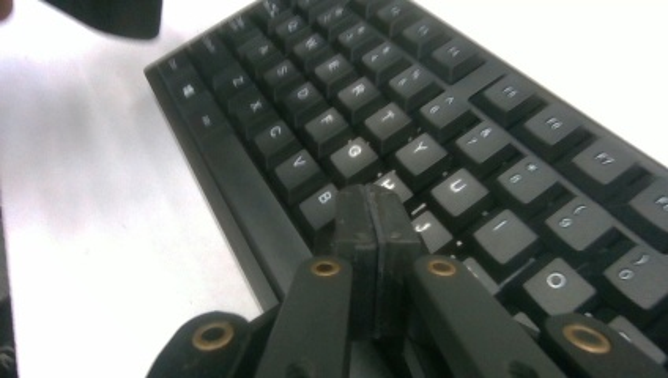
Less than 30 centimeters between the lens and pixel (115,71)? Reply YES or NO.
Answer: YES
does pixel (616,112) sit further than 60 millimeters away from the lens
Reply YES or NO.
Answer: YES
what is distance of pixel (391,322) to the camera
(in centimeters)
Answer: I'd estimate 7.6 centimeters.
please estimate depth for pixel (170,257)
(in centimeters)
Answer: Around 14.1 centimeters.
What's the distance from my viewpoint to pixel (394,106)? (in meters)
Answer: Around 0.131 meters.
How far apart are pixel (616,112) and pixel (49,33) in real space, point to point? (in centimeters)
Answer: It comes to 33.6 centimeters.
